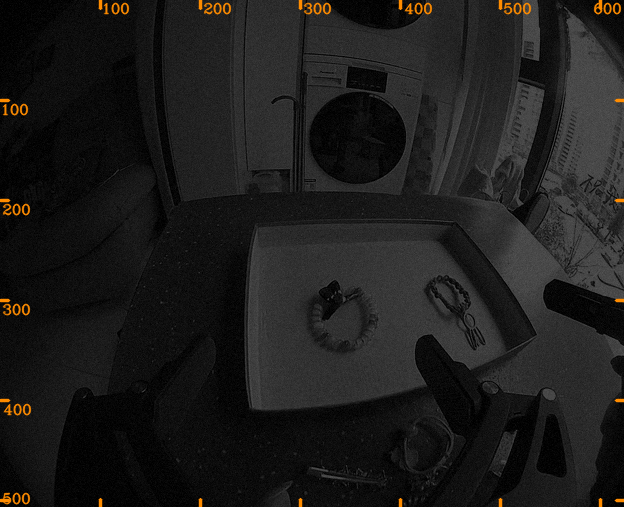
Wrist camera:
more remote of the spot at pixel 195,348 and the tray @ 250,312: tray @ 250,312
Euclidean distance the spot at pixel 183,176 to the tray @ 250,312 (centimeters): 87.4
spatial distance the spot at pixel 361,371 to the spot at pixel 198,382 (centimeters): 14.2
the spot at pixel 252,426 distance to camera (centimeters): 15.3
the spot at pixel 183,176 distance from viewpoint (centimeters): 81.6
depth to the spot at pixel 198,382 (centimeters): 8.7
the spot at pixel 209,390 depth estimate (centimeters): 17.2
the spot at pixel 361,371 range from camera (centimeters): 18.9
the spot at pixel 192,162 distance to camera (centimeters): 78.2
